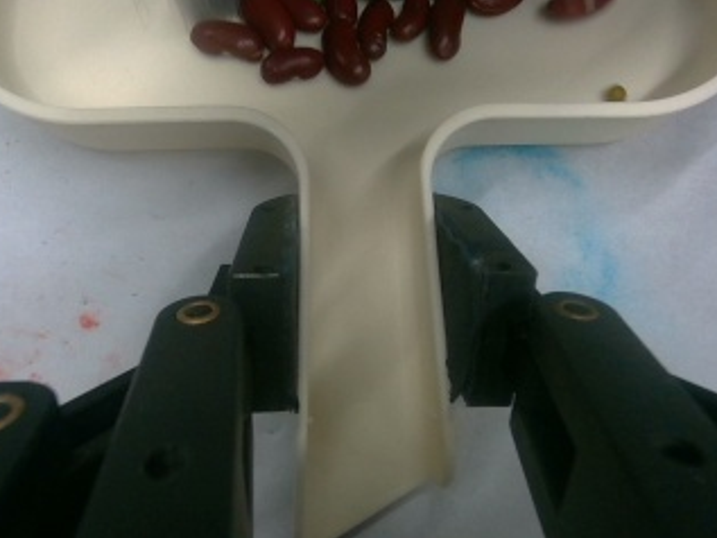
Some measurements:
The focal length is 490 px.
The beans located at (x=331, y=37) are at a depth of 11 centimetres.
From the look of it, the point at (x=711, y=283) is 11 centimetres from the camera.
A straight line from the point at (x=161, y=118) to the beans located at (x=331, y=37) would be 4 centimetres long.
From the look of it, the point at (x=283, y=154) is 9 centimetres from the camera.
The direct distance between the point at (x=686, y=50) and the point at (x=283, y=154) works out to 9 centimetres.
Out of the point at (x=254, y=274) and the point at (x=304, y=107), the one further from the camera is the point at (x=304, y=107).
In camera coordinates, the point at (x=686, y=50) has a depth of 11 centimetres.
Looking through the camera, the point at (x=657, y=279) is about 11 centimetres away.
